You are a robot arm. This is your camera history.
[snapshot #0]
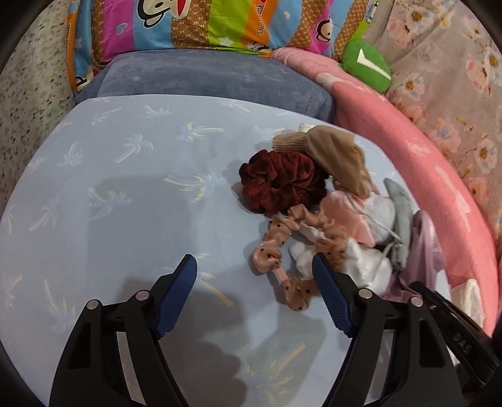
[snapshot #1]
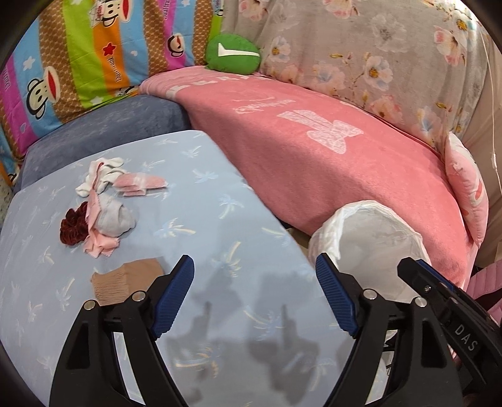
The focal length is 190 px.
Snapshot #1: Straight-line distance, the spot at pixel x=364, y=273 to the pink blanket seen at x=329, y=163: 28.4 centimetres.
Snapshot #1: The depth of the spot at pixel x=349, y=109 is 71.8 centimetres.
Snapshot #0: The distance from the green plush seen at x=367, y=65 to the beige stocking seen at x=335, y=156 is 112.8 centimetres.
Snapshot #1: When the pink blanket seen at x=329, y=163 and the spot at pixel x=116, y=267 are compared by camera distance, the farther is the pink blanket seen at x=329, y=163.
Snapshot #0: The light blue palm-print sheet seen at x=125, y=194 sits 14.4 centimetres from the camera.
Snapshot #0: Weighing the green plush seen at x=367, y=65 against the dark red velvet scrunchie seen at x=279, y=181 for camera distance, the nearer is the dark red velvet scrunchie.
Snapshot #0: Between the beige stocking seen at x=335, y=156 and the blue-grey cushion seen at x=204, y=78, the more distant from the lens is the blue-grey cushion.
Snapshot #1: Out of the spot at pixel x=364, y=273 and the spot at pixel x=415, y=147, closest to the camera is the spot at pixel x=364, y=273.
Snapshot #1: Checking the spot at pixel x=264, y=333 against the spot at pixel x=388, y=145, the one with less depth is the spot at pixel x=264, y=333.
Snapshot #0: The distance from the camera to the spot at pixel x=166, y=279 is 8.4 centimetres.
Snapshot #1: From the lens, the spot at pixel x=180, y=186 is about 31.6 centimetres away.
